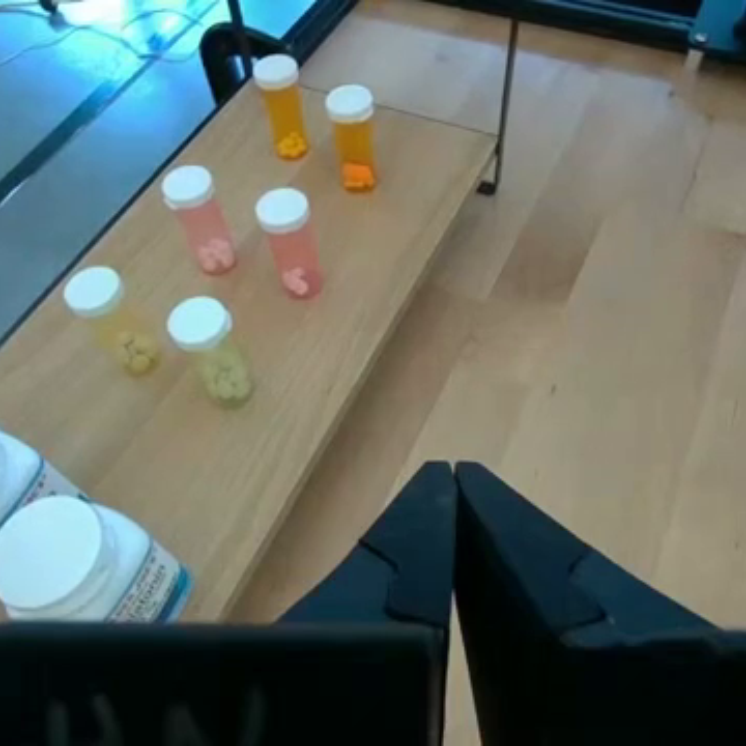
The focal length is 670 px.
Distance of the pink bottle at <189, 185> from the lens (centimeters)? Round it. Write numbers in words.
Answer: thirty-six centimetres
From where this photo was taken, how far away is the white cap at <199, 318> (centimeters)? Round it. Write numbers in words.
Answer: thirty-one centimetres
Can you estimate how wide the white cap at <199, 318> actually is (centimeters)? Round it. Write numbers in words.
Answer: three centimetres
